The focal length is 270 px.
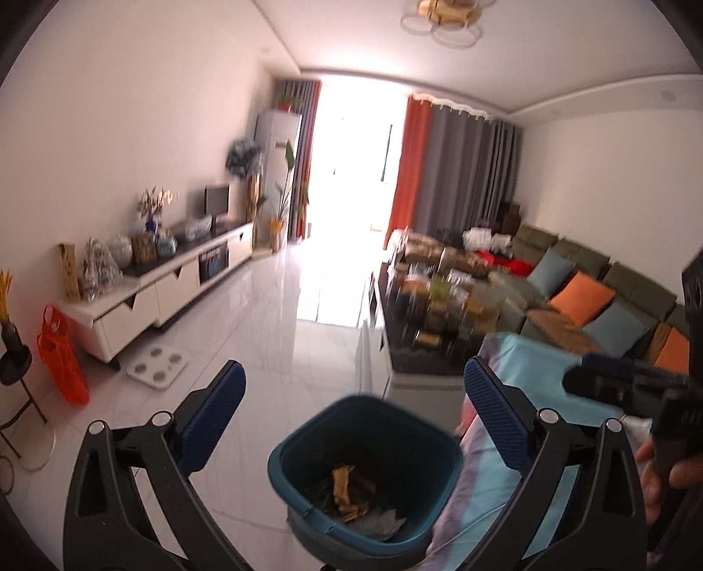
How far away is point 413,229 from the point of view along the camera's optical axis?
3.535 metres

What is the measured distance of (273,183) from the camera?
2894 millimetres

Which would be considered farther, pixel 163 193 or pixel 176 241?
pixel 176 241

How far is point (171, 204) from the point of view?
1625 mm

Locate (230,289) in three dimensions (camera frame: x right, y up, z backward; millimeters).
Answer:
(-1009, -41, -2014)

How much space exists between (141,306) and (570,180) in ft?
12.459

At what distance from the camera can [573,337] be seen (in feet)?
3.843

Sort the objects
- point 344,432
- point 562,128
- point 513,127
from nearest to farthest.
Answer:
point 344,432 < point 562,128 < point 513,127

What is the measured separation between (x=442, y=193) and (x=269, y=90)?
2.731m

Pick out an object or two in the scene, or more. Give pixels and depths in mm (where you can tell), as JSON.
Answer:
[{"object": "orange bag", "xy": [62, 356]}, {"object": "floor scale", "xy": [158, 363], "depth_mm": 1051}, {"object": "white TV cabinet", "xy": [176, 286], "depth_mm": 1384}, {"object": "low table", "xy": [425, 361], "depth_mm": 857}, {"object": "crumpled golden wrapper", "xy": [345, 483], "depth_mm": 316}, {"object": "teal waste bin", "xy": [303, 479], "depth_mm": 295}]

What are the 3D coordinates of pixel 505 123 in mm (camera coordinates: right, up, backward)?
(2169, 2324, -2939)

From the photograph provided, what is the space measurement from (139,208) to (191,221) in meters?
0.543

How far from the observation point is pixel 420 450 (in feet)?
0.979

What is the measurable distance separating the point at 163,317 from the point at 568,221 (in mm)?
3571

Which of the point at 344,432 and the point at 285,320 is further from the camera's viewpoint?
the point at 285,320

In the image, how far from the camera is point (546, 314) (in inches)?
56.87

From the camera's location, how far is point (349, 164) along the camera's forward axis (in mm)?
3504

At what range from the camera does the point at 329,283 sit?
245.5 cm
